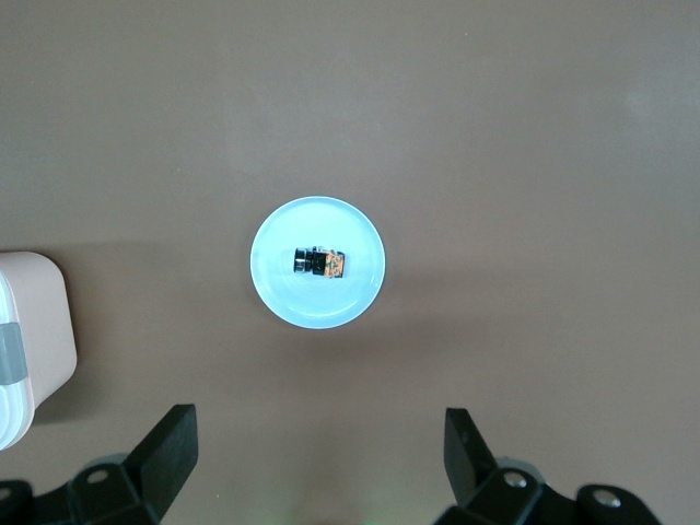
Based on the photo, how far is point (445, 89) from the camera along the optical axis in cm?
56.9

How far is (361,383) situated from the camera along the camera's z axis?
632 mm

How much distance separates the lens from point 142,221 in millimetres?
581

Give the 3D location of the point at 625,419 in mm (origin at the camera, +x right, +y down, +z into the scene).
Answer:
(429, 245, 660)

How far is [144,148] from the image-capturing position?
566 mm

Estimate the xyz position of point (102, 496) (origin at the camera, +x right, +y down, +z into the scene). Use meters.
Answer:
(-0.059, 0.055, 0.099)

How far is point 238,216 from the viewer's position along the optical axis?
23.06 inches

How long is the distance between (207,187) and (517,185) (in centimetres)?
43.2

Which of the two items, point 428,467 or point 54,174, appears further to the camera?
point 428,467

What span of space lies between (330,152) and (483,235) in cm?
24.5

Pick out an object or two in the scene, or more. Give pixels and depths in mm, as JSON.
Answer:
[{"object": "blue plate", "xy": [316, 301], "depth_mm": 605}, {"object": "orange switch", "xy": [318, 264], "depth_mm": 572}]

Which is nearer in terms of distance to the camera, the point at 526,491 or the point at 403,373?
the point at 526,491

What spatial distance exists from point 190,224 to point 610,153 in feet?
1.957

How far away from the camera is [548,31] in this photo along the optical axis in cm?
56.1

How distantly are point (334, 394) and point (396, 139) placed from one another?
38.0 cm

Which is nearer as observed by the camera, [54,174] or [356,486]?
[54,174]

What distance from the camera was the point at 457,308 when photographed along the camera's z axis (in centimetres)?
62.0

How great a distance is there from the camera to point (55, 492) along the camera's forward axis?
105 millimetres
